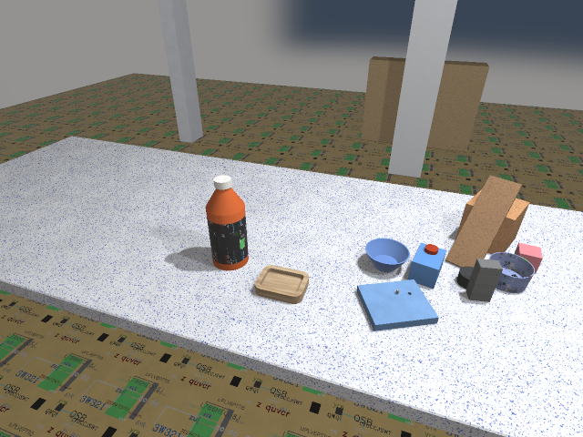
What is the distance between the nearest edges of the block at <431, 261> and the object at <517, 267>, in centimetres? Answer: 7.3
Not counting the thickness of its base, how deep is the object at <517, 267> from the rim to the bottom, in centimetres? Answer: 3.3
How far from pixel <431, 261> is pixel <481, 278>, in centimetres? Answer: 8.1
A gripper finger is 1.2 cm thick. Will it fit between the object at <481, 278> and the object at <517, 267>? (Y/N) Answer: Y
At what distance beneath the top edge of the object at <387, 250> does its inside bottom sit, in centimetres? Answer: 2.8
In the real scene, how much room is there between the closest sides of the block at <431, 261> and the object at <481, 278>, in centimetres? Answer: 4.9
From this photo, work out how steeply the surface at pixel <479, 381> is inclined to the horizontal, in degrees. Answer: 0
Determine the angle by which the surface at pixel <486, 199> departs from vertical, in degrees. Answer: 43
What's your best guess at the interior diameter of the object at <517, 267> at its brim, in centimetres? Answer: 6.9
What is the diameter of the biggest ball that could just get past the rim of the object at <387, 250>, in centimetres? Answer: 7.7
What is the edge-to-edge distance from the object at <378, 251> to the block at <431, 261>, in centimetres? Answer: 0.8
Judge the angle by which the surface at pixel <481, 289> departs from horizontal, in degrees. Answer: 90
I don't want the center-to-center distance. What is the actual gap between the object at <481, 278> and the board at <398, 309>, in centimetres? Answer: 7.8
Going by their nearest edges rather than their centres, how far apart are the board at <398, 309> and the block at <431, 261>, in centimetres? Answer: 0.8
